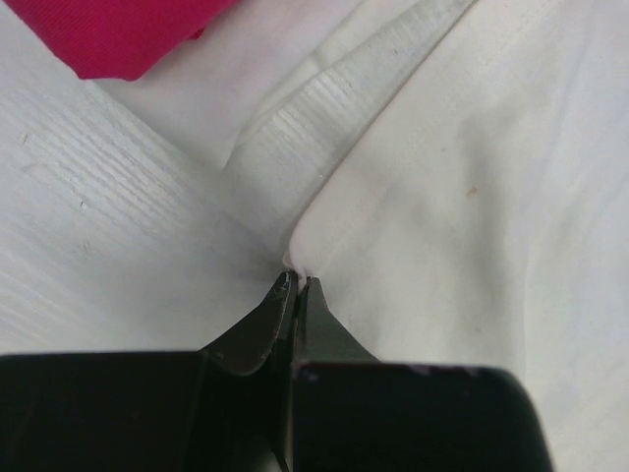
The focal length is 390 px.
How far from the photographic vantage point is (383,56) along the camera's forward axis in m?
0.132

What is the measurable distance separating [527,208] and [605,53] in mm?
65

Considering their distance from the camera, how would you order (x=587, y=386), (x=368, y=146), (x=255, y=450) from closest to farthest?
1. (x=255, y=450)
2. (x=368, y=146)
3. (x=587, y=386)

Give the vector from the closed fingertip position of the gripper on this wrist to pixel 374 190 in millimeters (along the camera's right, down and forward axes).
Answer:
(29, -36, -2)

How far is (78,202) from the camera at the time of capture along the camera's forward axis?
0.420 feet

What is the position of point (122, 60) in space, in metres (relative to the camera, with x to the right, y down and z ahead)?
(-0.046, -0.044, 0.093)

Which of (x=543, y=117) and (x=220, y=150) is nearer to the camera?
(x=220, y=150)

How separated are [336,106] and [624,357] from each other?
210 millimetres

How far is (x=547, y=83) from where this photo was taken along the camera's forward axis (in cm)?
14.7

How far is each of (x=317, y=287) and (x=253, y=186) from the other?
0.142 feet

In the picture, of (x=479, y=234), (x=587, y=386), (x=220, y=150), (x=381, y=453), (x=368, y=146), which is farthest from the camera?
(x=587, y=386)

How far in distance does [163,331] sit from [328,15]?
4.91 inches

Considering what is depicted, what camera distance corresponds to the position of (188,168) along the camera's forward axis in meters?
0.132

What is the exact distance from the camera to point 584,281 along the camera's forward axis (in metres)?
0.186

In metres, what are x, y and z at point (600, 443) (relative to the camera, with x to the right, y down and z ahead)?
(0.174, 0.123, 0.231)

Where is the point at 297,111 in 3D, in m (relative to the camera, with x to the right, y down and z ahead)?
(-0.005, -0.044, 0.133)

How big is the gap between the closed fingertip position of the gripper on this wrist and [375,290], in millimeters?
34

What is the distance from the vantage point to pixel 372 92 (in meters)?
0.136

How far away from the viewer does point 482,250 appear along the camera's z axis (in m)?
0.164

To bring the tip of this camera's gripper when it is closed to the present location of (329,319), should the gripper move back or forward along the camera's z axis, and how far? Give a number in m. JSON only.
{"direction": "back", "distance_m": 0.051}

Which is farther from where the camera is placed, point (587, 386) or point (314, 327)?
point (587, 386)

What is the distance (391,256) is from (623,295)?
13.3 centimetres

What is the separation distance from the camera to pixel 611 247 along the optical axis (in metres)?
0.183

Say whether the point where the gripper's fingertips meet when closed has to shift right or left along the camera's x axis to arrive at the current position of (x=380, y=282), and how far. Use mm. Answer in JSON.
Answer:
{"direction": "right", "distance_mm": 33}

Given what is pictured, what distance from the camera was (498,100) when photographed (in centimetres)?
14.5

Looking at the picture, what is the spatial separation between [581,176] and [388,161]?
9.0 centimetres

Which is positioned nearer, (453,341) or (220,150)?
(220,150)
